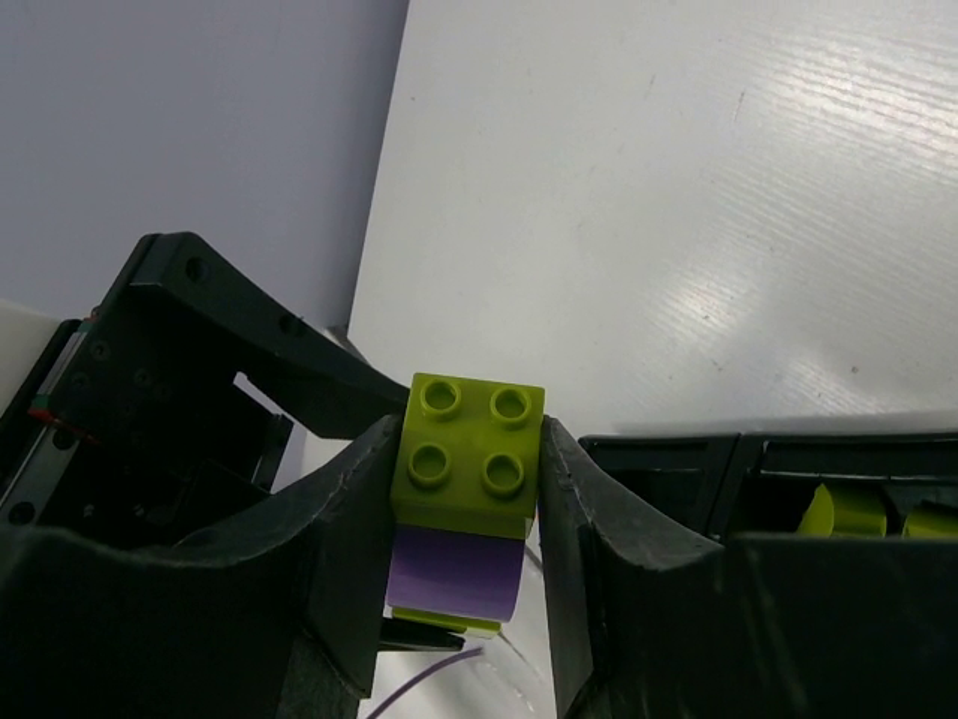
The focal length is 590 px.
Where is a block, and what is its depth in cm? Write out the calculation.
Location: (467, 463)
Endpoints: (459, 530), (478, 380)
Size in the image = √((478 - 459)² + (530 - 380)²) = 151 px
Real size ≈ 3.4 cm
Depth = focal length × real size / size in the image = 590 × 3.4 / 151 = 13.3 cm
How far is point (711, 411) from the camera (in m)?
0.368
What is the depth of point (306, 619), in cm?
6.9
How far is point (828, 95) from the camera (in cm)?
29.5
